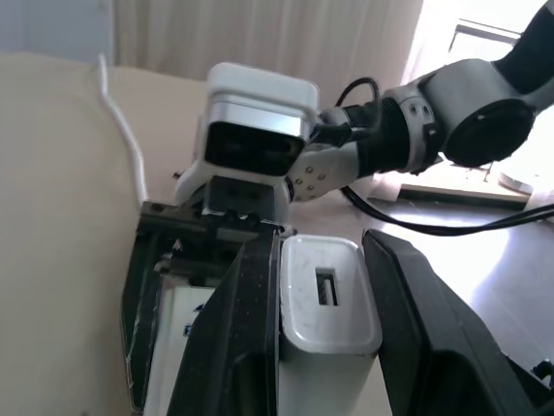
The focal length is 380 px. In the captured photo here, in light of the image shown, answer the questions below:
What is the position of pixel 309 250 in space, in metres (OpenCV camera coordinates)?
(0.008, 0.011, 0.098)

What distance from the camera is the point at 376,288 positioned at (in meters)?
0.085

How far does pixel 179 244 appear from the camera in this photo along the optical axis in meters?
0.192

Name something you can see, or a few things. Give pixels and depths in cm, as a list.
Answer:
- white charger (328,320): 7.9 cm

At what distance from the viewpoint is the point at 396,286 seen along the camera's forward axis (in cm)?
7.3

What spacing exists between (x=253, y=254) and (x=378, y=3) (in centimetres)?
156.3

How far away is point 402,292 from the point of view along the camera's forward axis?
0.070 m

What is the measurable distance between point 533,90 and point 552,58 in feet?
0.071

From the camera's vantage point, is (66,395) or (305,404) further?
(66,395)

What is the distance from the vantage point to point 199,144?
196mm

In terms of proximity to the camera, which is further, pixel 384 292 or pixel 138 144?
pixel 138 144

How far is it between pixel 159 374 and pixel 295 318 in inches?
3.44

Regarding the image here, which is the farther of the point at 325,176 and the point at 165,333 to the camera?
the point at 325,176

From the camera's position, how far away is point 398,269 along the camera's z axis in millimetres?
76

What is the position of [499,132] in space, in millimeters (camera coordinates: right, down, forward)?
(156, -53, 264)

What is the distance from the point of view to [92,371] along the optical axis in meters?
0.159

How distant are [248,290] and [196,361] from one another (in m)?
0.017

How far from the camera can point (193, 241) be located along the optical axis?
189 millimetres
